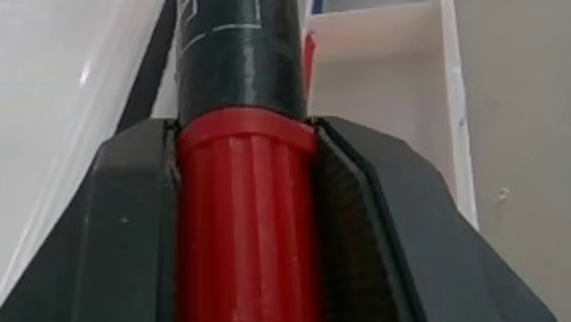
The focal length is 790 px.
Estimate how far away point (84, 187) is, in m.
0.078
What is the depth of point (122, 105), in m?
0.217
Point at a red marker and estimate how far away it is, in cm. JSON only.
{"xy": [250, 299], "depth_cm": 7.8}
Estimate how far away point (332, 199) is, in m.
0.085
